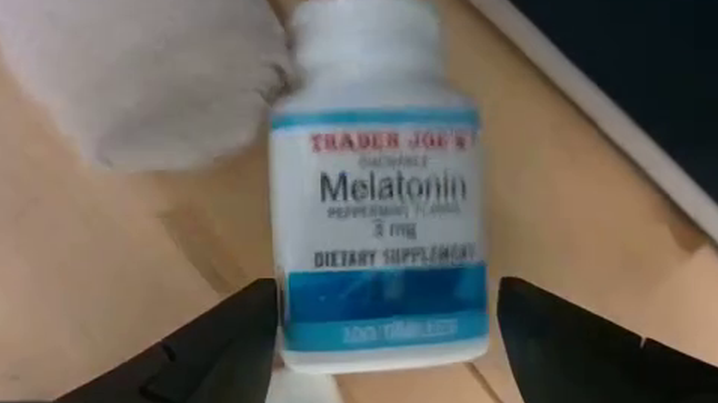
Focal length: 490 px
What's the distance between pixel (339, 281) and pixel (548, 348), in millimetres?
42 millimetres
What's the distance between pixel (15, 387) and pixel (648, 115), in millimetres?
206 millimetres
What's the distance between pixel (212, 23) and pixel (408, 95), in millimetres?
54 millimetres
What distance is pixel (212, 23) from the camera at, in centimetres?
12.3 centimetres
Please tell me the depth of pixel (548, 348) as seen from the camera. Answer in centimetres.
8.4 centimetres
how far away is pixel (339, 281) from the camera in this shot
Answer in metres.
0.101 metres
